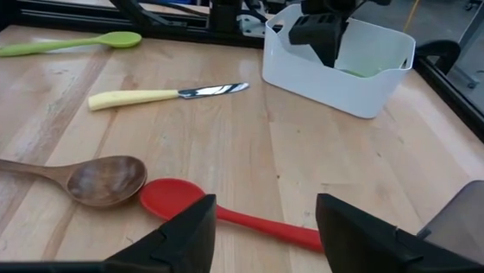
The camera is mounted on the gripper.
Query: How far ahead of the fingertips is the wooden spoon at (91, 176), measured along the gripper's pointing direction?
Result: 134 mm
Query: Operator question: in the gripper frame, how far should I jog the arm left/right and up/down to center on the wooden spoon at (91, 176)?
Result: 145 mm left, 49 mm down
